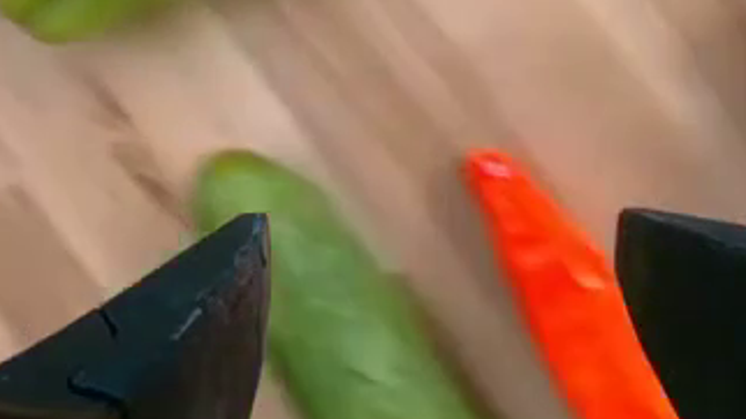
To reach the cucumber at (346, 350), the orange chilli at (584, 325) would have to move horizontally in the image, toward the left.
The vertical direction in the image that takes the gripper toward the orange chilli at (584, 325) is down.
